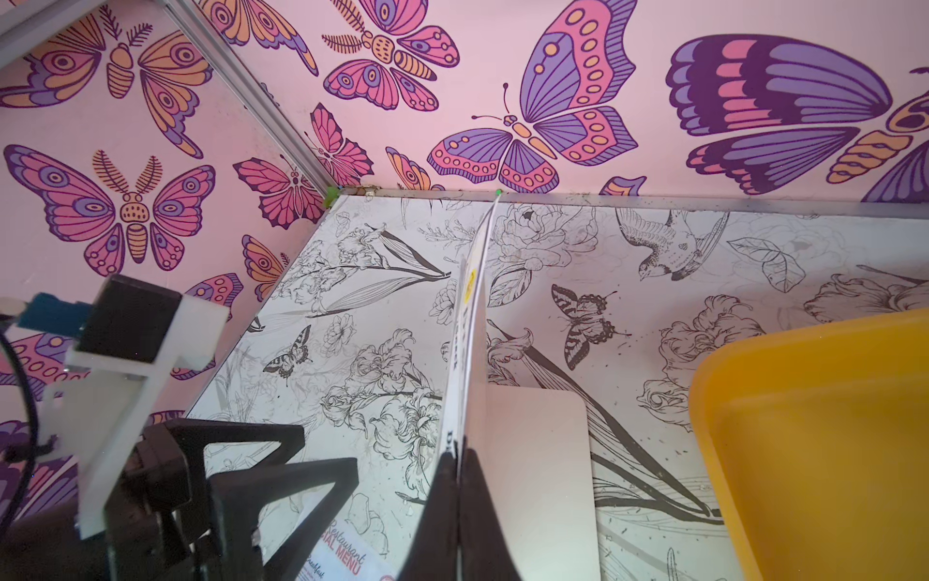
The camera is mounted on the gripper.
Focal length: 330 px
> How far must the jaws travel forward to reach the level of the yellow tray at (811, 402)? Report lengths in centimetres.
approx. 12.3 centimetres
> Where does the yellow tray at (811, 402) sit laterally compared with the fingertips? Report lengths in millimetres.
right: 266 millimetres
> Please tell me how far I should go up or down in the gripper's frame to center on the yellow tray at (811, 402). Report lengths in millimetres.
down: 95 millimetres
